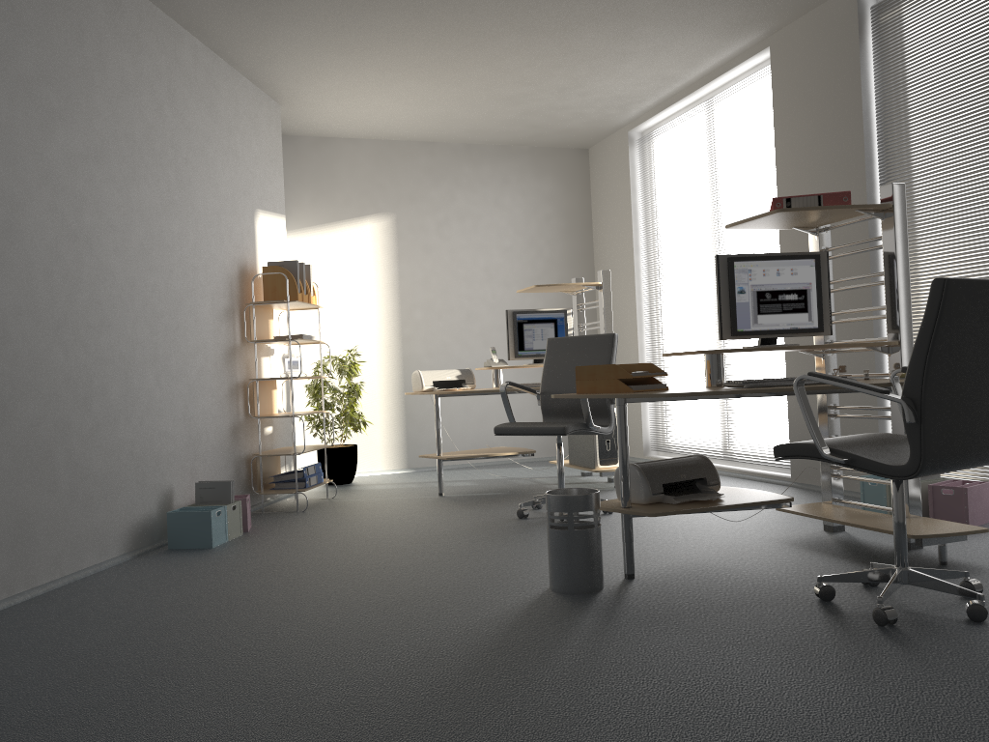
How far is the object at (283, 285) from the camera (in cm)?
583.4
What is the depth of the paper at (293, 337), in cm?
598.9
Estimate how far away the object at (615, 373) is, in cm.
355.6
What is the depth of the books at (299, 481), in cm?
587.6
